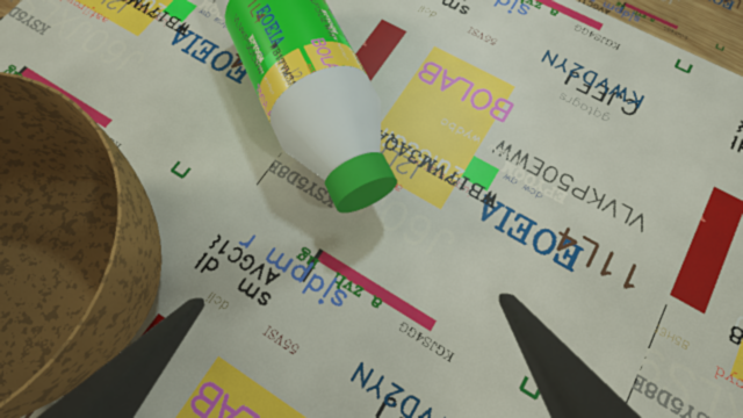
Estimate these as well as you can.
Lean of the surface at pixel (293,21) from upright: 86°
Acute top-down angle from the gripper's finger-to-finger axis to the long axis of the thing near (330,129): 65°
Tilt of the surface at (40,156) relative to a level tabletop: 71°
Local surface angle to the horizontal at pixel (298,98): 26°
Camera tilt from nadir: 19°
